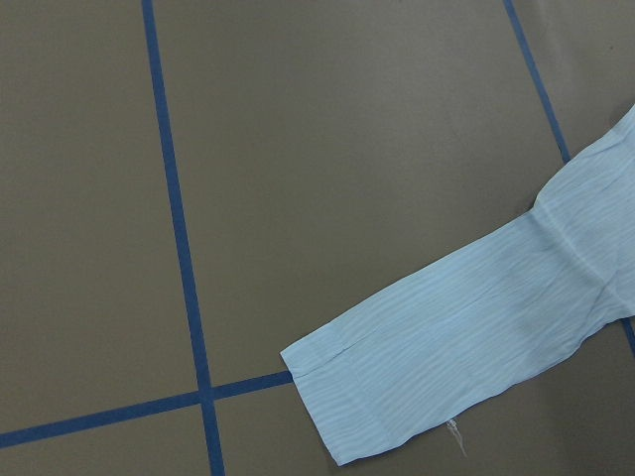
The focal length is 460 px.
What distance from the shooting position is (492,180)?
46.3 cm

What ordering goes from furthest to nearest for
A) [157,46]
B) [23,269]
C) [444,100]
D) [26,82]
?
[444,100]
[157,46]
[26,82]
[23,269]

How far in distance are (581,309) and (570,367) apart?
0.057 m

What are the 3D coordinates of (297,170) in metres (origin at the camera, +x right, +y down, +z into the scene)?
(-0.019, -0.065, 0.426)

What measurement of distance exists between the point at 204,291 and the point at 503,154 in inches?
12.84

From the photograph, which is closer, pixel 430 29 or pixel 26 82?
pixel 26 82

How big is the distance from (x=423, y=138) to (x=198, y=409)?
0.322m

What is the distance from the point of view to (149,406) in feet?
1.150

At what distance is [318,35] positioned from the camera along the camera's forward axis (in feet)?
1.546

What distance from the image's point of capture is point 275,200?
41.4 cm

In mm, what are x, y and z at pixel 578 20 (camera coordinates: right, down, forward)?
(311, -263, 548)

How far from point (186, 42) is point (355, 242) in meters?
0.251

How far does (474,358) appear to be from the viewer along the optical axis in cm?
40.7

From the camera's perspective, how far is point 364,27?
485 millimetres

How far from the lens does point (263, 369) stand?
1.224ft

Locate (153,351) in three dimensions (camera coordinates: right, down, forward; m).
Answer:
(-0.129, 0.087, 0.361)

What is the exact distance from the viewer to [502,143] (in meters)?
0.478

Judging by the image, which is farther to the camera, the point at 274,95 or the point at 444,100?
the point at 444,100

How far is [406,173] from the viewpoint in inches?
17.59

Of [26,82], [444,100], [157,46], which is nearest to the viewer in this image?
[26,82]

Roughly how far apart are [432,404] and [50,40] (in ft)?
1.529

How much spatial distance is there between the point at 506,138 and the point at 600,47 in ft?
0.638

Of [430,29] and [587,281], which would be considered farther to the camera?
[430,29]
